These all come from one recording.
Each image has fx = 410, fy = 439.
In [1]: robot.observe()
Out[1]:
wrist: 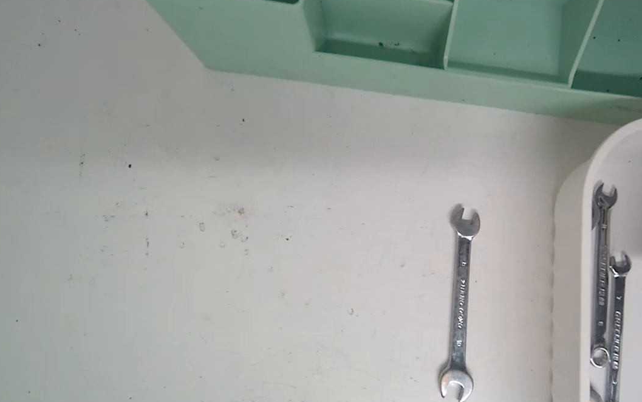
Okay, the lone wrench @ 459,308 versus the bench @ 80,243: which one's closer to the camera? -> lone wrench
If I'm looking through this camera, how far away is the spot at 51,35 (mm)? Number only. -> 327
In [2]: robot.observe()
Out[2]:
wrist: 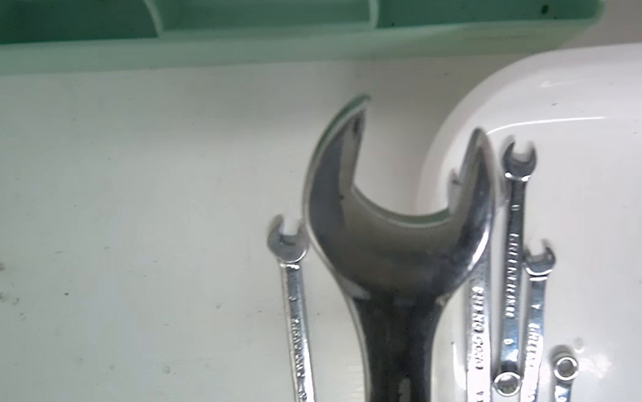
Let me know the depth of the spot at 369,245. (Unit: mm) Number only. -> 81
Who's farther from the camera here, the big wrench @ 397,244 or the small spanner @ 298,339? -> small spanner
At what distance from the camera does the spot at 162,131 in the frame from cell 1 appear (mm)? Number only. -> 309
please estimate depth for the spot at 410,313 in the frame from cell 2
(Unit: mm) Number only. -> 79
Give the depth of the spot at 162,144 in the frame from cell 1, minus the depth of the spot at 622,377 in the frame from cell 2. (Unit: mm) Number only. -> 129
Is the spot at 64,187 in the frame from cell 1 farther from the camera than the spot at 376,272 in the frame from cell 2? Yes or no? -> Yes
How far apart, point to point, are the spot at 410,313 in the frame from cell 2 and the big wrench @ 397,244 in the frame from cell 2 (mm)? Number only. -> 13
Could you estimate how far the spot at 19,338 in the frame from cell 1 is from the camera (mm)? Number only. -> 305
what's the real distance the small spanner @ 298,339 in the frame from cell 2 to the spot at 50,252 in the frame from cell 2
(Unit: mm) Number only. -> 135
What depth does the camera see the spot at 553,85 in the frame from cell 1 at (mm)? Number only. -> 234
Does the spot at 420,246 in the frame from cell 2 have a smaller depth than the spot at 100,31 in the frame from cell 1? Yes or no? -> Yes
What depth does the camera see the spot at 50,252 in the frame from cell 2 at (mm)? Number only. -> 243
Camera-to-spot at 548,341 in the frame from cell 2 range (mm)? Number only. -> 186
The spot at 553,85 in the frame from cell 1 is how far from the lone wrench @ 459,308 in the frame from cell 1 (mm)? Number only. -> 149
